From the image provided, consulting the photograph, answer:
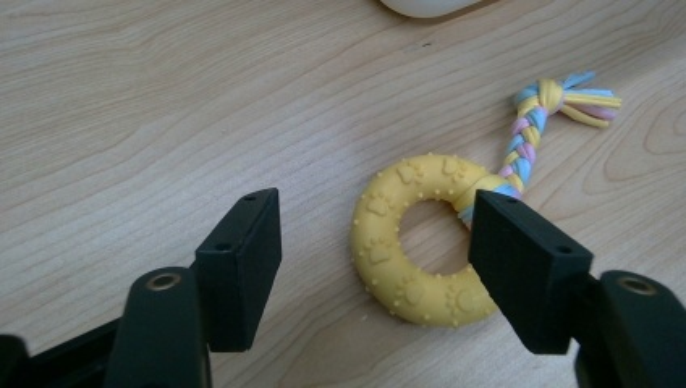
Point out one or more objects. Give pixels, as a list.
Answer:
- yellow rubber ring toy [405,243]

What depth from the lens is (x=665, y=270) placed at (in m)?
0.156

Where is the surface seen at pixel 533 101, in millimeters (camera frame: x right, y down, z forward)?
(90, -44, 165)

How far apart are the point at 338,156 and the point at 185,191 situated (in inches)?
2.79

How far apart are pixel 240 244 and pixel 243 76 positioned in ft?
0.424

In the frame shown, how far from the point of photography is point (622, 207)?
6.50 inches

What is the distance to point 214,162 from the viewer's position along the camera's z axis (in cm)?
16.1

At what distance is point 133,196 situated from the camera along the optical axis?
0.501 ft

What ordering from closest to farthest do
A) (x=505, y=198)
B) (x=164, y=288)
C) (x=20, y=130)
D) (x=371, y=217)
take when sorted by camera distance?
(x=164, y=288)
(x=505, y=198)
(x=371, y=217)
(x=20, y=130)

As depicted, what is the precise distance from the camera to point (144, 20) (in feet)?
0.612

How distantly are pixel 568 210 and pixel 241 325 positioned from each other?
15.6 cm

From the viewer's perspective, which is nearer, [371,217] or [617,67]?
[371,217]

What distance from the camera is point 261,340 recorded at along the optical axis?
136 millimetres

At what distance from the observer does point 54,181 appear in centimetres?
15.3

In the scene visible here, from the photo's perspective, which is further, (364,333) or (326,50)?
(326,50)

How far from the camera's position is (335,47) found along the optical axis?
18.8cm

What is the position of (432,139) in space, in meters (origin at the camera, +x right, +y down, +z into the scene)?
(0.044, -0.027, 0.172)

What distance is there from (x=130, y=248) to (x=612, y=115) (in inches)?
9.30
